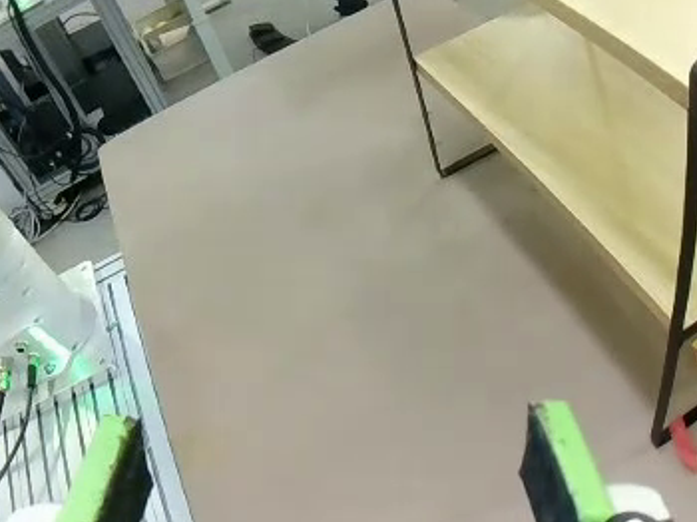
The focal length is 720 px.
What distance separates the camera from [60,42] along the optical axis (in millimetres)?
2571

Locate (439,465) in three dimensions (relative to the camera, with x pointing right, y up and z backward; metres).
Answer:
(0.078, -0.173, -0.590)

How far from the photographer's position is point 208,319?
2.523 ft

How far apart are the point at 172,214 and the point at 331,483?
0.445 metres

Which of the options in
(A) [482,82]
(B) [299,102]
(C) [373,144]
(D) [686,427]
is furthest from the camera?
(B) [299,102]

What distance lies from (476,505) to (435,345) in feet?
0.542

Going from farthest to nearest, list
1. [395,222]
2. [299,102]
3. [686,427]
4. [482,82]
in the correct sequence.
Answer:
1. [299,102]
2. [395,222]
3. [482,82]
4. [686,427]

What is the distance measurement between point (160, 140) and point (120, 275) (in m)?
0.217

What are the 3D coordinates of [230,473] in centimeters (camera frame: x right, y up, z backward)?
(-10.6, -19.6, -63.7)

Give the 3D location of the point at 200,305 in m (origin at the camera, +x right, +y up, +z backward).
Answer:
(-0.164, -0.051, -0.786)

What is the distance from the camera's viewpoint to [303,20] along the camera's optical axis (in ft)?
9.310

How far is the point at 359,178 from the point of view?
85.0 centimetres

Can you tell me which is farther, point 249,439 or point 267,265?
point 267,265

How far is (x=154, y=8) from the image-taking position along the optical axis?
3.181 metres

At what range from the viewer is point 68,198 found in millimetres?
2477

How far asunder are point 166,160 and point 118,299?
22.1 centimetres

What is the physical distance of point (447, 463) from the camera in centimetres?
59.0

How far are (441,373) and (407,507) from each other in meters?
0.131

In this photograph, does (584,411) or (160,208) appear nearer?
(584,411)

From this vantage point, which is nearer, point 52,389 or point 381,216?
point 381,216

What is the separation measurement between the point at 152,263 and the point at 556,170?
51.0cm

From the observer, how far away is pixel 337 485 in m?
0.603

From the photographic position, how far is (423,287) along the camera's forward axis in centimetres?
72.0
